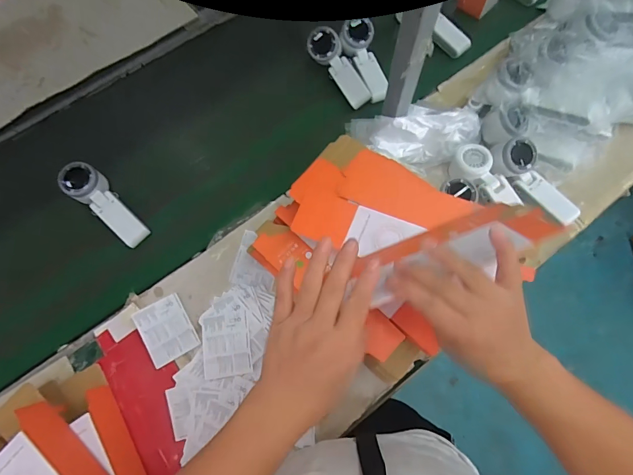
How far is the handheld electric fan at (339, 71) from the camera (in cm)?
69.4
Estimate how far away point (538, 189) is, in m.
0.572
